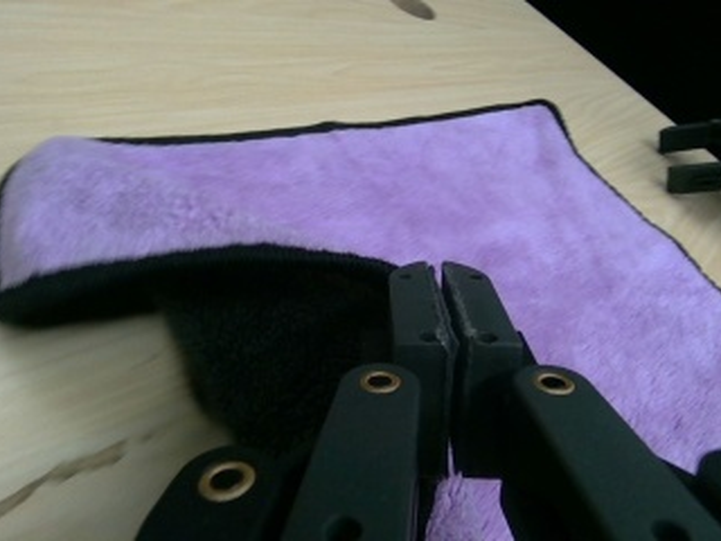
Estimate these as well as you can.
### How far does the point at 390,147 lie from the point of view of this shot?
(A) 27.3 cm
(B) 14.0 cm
A

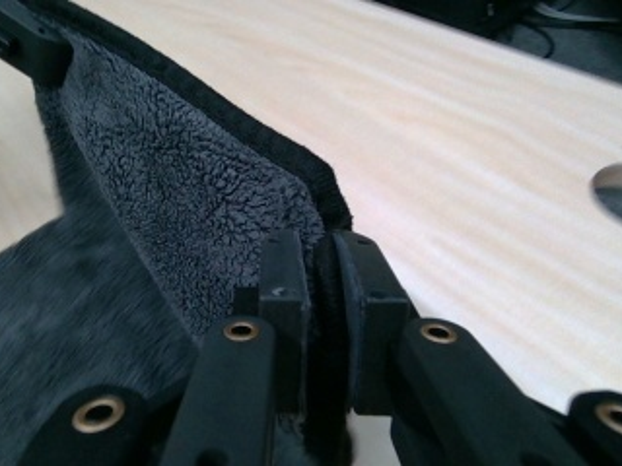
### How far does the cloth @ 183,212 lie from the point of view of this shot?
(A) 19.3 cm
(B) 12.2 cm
B

